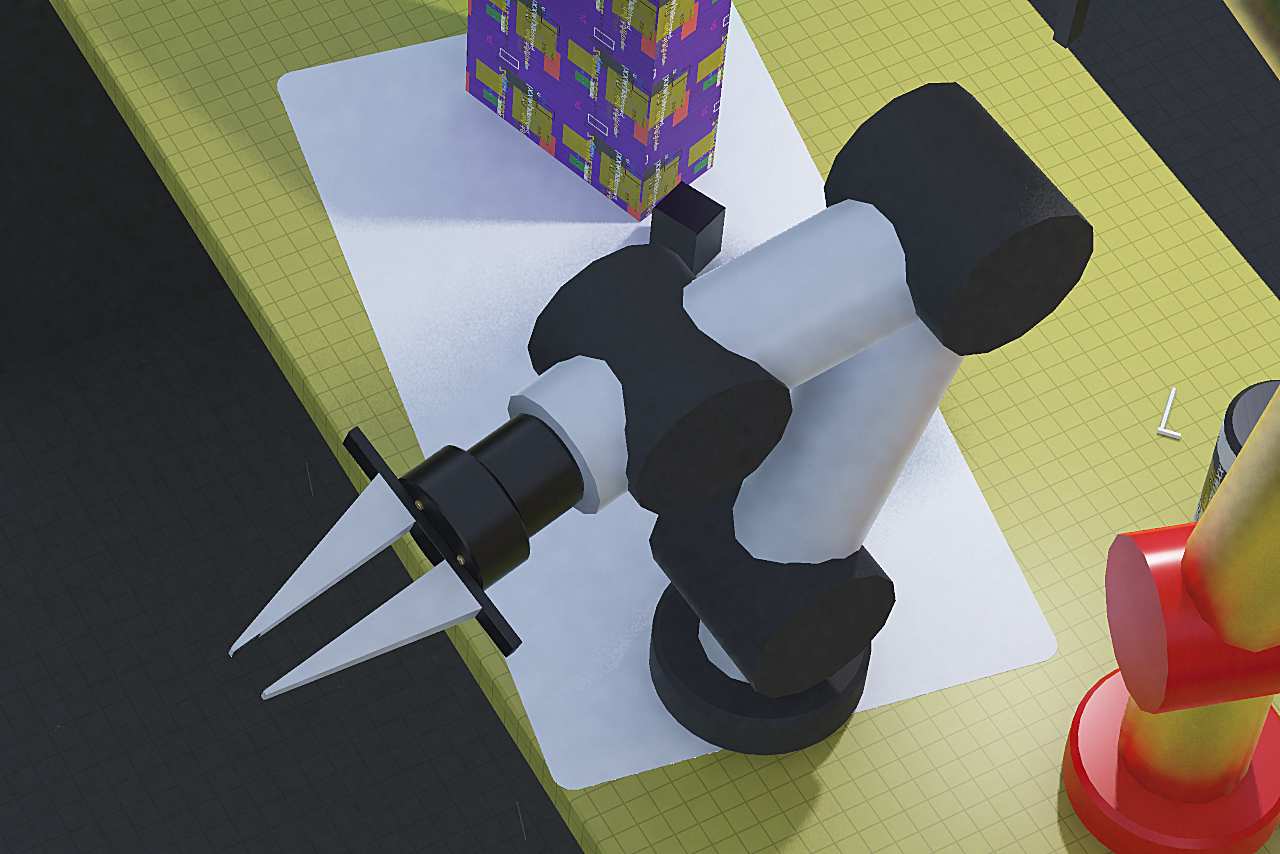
Query: Given the surface at (540, 709) and the surface at (1017, 24), return the one farther from the camera.
Result: surface at (1017, 24)
Query: How far off is the surface at (793, 104) from whoever took this picture in m? Leave out the unit.
Result: 2.33
Query: Work out how far the block at (689, 226) is from the camera's viewpoint. Report lengths in m. Leave out the unit.
Result: 2.20
Query: Less than 1 m between the lens and the hex key at (1166, 416)? Reply YES or NO.
Result: NO
Query: What is the direct line distance between the block at (689, 226) and the surface at (938, 423) in m? Leave out the unit.
Result: 0.19
Query: Camera-to-surface at (692, 699) range in m? Leave out the unit.
Result: 2.01
Query: How far does the camera sit from the surface at (938, 423) in m? Leave out the unit.
Result: 2.18
Query: In this picture, how far from the camera is the surface at (775, 546) in m? Leave out the unit.
Result: 1.93
